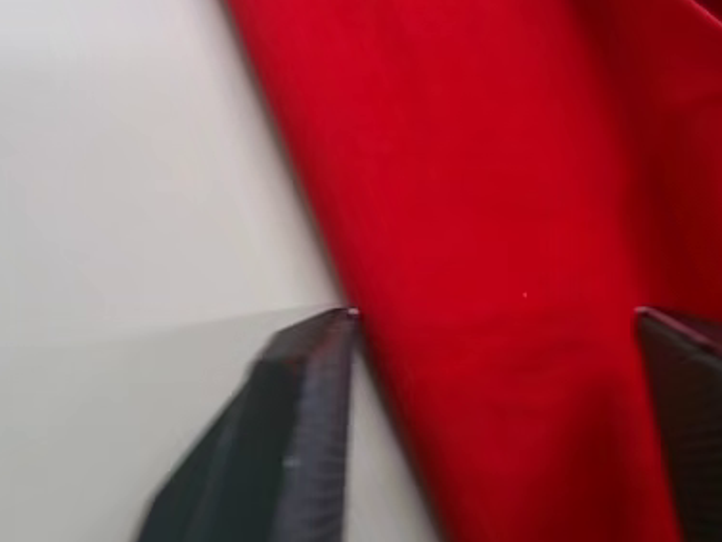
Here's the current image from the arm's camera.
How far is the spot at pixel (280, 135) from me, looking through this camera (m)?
0.119 meters.
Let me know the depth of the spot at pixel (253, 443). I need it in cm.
6.7 centimeters.
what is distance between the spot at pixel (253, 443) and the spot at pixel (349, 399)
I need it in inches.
0.9 inches.
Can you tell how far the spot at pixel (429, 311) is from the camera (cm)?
9.8 centimeters.
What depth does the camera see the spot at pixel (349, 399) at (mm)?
89 millimeters.
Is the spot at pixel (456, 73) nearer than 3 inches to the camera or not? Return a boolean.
False
